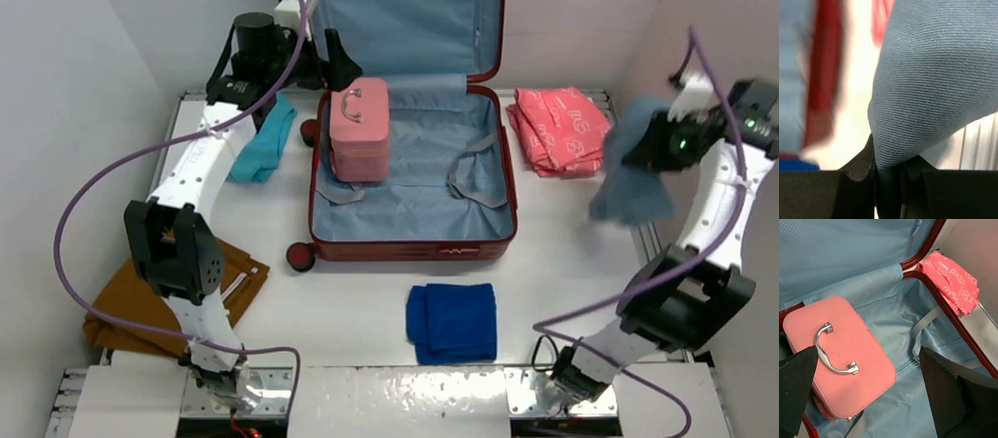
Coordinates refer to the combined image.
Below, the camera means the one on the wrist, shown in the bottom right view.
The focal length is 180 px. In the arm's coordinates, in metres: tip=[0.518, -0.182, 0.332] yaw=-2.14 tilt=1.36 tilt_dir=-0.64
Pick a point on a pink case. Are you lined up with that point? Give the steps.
Pink case: pixel (838, 361)
Going straight down, the gripper lands at: (845, 382)
Error right in the picture ≈ -0.012 m
Error up in the picture ≈ 0.032 m
Picture right, in the arm's axes = (cos(yaw), sin(yaw)) = (cos(-2.14), sin(-2.14)) = (-0.539, -0.842)
Picture up, in the arm's axes = (-sin(yaw), cos(yaw)) = (0.842, -0.539)
Move = error right · picture right + error up · picture up = -0.012 · (-0.539, -0.842) + 0.032 · (0.842, -0.539) = (0.033, -0.007) m
New position = tip + move = (0.518, -0.182) + (0.033, -0.007) = (0.551, -0.189) m
Length of the move = √(0.033² + (-0.007)²) = 0.034 m
Lined up (within 0.02 m)? 0.034 ≥ 0.02, so no
